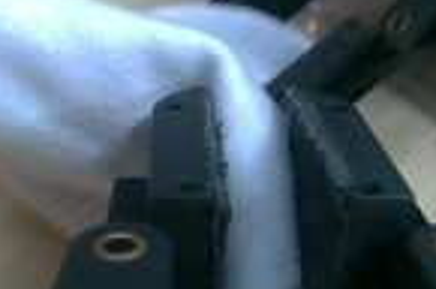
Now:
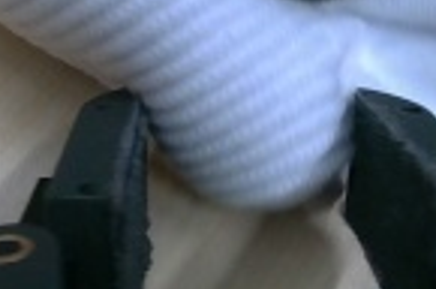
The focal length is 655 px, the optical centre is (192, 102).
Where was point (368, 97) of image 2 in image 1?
on the gripper
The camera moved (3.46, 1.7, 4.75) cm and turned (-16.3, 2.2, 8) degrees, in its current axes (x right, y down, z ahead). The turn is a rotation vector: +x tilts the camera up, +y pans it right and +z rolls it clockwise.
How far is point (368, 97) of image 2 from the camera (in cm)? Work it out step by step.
Same point in image 1: it moves with the camera, so can't triangulate
Depth ≈ 9.1 cm
